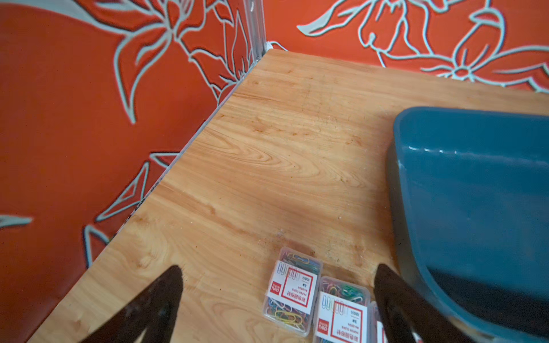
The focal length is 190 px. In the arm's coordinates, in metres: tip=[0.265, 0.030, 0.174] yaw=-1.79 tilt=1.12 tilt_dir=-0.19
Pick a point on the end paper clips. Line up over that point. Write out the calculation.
End paper clips: pixel (292, 289)
Where the gripper would land: (283, 298)
Offset right in the image ~ 0.010 m
Offset up in the image ~ 0.007 m
Image right, in the arm's axes = (cos(yaw), sin(yaw)) = (cos(-1.79), sin(-1.79)) = (-0.217, -0.976)
Image up, in the arm's axes = (-sin(yaw), cos(yaw)) = (0.976, -0.217)
Move = offset right * image right + offset up * image up = 0.010 * (-0.217, -0.976) + 0.007 * (0.976, -0.217) = (0.005, -0.011) m
Goal = tip + move = (0.265, 0.030) + (0.005, -0.011) = (0.270, 0.019) m
Length of the move = sqrt(0.005**2 + (-0.011)**2) = 0.012 m
Already lined up (within 0.02 m)? 0.012 < 0.02, so yes
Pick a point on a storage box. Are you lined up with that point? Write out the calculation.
Storage box: pixel (475, 192)
Where the gripper would land: (283, 298)
Offset right in the image ~ 0.275 m
Offset up in the image ~ 0.120 m
Image right, in the arm's axes = (cos(yaw), sin(yaw)) = (cos(-1.79), sin(-1.79)) = (-0.217, -0.976)
Image up, in the arm's axes = (-sin(yaw), cos(yaw)) = (0.976, -0.217)
Move = offset right * image right + offset up * image up = 0.275 * (-0.217, -0.976) + 0.120 * (0.976, -0.217) = (0.057, -0.294) m
Goal = tip + move = (0.265, 0.030) + (0.057, -0.294) = (0.322, -0.264) m
Length of the move = sqrt(0.057**2 + (-0.294)**2) = 0.299 m
Lined up (within 0.02 m)? 0.299 >= 0.02, so no
